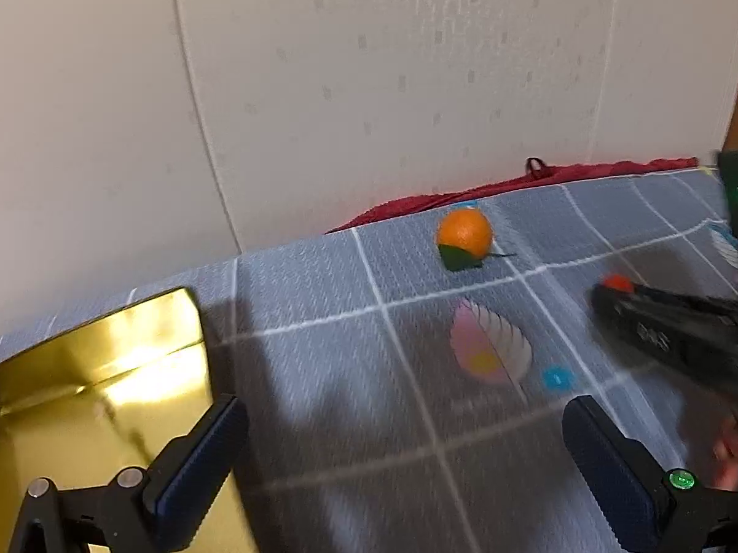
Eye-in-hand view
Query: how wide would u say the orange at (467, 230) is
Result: 4 cm
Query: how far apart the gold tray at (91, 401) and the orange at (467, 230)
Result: 30 cm
